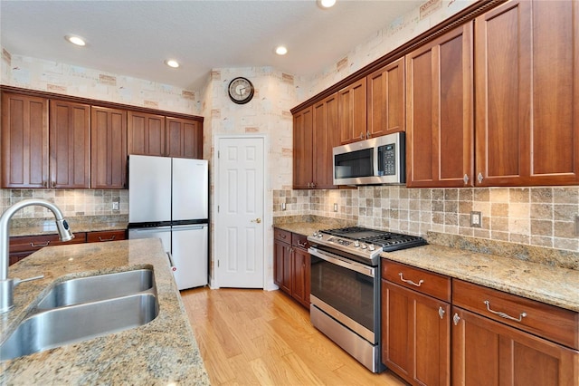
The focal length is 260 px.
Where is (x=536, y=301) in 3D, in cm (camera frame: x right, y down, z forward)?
(113, 49, 119)

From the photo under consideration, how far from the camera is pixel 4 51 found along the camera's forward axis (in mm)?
3066

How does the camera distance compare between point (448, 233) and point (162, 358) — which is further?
point (448, 233)

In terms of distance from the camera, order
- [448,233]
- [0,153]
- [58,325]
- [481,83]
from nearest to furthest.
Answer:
[58,325], [481,83], [448,233], [0,153]

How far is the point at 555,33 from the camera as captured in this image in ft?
4.39

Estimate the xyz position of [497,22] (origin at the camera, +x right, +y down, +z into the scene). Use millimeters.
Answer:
(1247, -1024, 1559)

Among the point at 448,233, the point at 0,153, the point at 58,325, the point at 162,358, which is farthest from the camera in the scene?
the point at 0,153

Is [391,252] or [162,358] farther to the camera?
[391,252]

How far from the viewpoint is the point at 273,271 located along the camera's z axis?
3.57 m

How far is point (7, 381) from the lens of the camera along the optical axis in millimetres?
596

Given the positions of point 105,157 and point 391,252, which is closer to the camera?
point 391,252

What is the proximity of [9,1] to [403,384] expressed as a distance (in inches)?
177

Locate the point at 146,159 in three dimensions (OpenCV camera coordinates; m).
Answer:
(-1.81, -0.42, 3.28)

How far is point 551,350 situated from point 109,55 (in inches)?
183

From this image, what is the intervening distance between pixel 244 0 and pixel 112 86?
258 centimetres

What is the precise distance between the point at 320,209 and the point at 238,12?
8.06 feet

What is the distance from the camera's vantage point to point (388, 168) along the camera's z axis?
216cm

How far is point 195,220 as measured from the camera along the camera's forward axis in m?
3.58

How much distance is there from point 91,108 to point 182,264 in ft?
7.62

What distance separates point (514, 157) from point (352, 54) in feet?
7.46

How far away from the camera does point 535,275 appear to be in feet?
4.56

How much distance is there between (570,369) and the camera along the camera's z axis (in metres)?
1.09

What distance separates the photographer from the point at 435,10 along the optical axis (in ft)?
7.46
